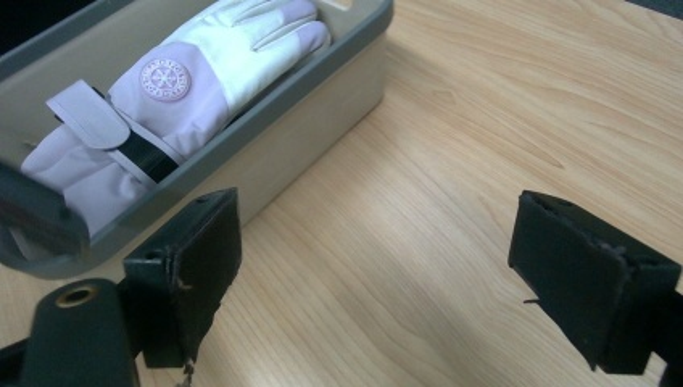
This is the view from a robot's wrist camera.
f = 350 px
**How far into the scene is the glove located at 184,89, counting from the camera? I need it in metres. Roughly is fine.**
About 0.23 metres.

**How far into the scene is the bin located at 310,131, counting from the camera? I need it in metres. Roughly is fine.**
About 0.23 metres.

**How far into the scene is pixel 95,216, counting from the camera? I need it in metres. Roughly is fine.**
About 0.18 metres.

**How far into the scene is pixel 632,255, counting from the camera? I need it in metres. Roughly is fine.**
About 0.06 metres.

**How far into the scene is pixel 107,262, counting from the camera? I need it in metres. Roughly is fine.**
About 0.16 metres.

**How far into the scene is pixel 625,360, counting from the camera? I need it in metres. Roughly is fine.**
About 0.07 metres.

